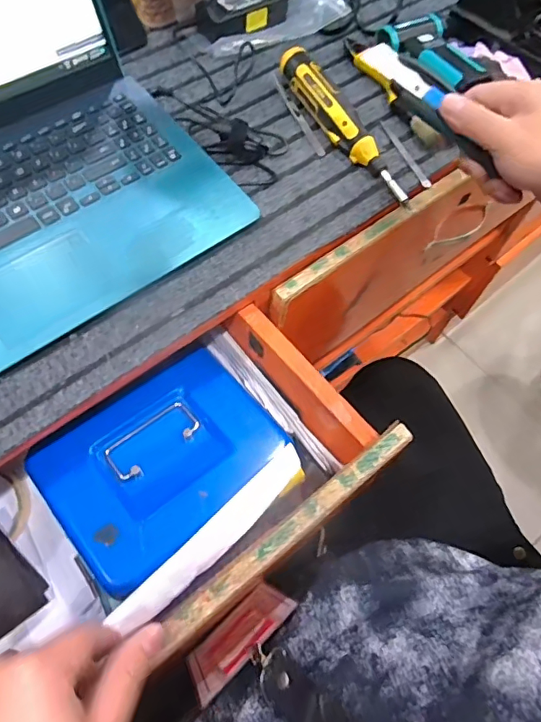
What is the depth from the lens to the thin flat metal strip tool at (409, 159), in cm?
53.3
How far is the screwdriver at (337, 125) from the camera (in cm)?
51.9
